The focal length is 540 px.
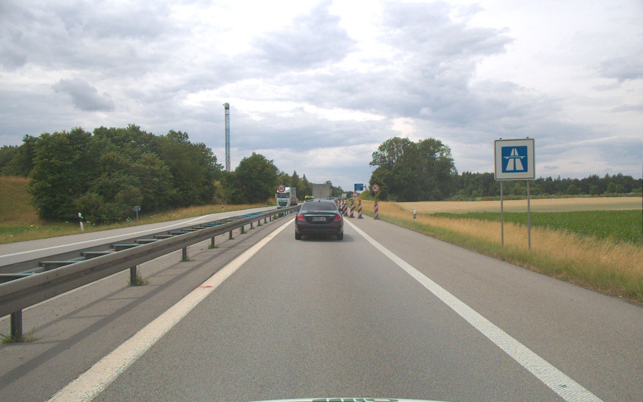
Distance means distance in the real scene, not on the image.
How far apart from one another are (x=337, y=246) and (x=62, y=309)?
10.4 metres

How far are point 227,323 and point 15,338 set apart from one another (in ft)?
7.57

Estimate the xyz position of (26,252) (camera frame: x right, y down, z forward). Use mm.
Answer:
(-9570, 1647, 17257)

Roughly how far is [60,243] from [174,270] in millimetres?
11827

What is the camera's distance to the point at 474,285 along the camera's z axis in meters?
9.53

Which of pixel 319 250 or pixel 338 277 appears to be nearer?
pixel 338 277

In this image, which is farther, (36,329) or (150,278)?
(150,278)

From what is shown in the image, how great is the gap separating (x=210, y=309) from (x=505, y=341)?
386 centimetres

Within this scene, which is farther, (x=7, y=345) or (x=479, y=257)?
(x=479, y=257)

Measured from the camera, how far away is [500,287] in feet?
30.7

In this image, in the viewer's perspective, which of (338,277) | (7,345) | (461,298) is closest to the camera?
(7,345)

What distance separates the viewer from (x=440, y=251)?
15961mm

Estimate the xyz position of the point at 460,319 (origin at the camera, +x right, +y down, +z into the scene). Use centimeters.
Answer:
(172, 148, 692)

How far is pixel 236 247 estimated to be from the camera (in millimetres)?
17024

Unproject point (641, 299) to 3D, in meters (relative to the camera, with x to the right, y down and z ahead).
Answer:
(4.85, 1.50, 8.35)

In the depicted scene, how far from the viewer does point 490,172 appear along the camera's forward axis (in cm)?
1755

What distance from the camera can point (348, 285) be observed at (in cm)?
960

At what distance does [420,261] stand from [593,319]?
250 inches

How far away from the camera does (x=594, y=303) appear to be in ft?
26.0

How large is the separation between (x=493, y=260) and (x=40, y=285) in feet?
34.9

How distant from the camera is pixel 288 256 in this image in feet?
46.4

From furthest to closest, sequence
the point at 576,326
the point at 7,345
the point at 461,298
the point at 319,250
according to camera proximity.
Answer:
the point at 319,250 → the point at 461,298 → the point at 576,326 → the point at 7,345

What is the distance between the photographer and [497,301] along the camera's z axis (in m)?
8.02
